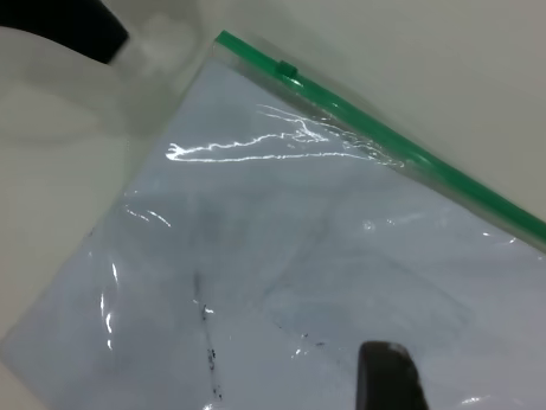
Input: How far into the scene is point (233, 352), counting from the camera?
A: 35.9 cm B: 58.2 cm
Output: A: 35.9 cm
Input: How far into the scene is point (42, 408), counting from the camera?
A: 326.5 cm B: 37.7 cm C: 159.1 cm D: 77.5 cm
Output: B: 37.7 cm
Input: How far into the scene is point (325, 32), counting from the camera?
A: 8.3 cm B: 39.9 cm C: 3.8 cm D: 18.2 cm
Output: B: 39.9 cm
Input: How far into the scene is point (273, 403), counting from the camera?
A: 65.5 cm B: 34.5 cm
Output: B: 34.5 cm
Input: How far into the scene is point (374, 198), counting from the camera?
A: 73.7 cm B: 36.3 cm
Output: B: 36.3 cm
